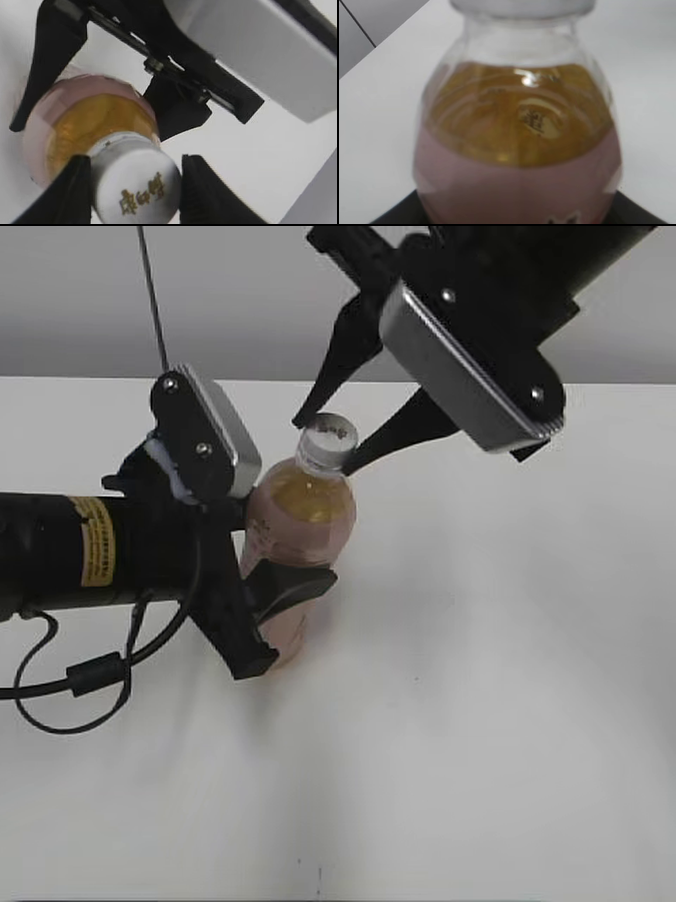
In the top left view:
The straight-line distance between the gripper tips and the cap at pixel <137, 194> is 4 millimetres.
